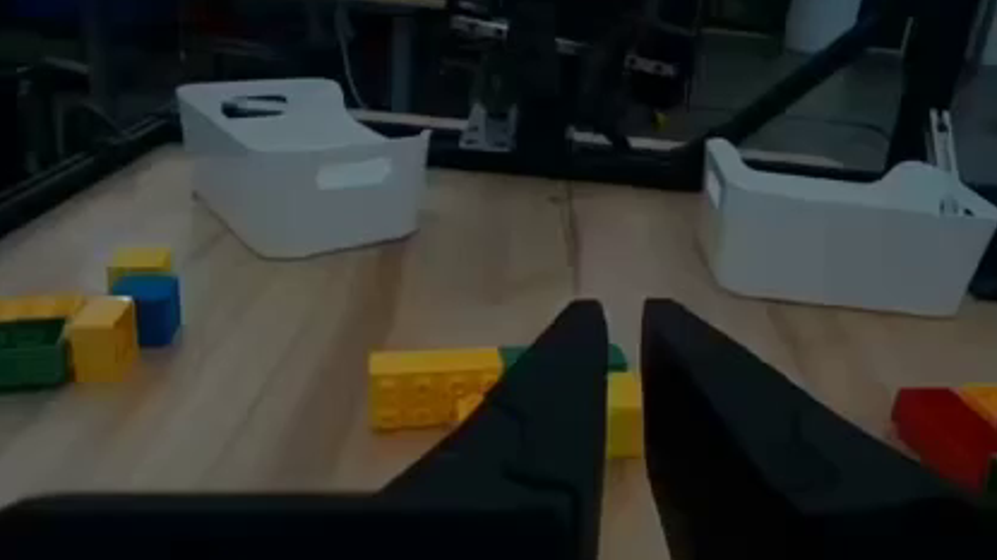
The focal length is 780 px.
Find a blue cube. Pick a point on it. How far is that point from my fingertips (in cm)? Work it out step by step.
Where the fingertips would meet: pixel (632, 343), depth ≈ 11.0 cm
Blue cube: pixel (152, 292), depth ≈ 41.6 cm
Ahead = object depth - fingertip depth = 41.6 - 11.0 = 30.6 cm
Right of the fingertips ≈ -22.9 cm
Down from the fingertips ≈ 2.6 cm
Distance = √(ahead² + right² + down²) = √(30.6² + (-22.9)² + 2.6²) = 38.3 cm
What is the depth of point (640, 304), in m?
0.529
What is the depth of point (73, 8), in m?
3.212
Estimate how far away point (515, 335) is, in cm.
47.3
